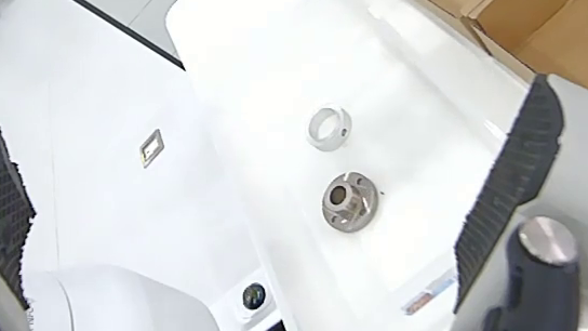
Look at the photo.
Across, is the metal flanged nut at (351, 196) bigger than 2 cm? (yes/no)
yes
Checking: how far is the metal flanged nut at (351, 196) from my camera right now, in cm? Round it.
approximately 46 cm
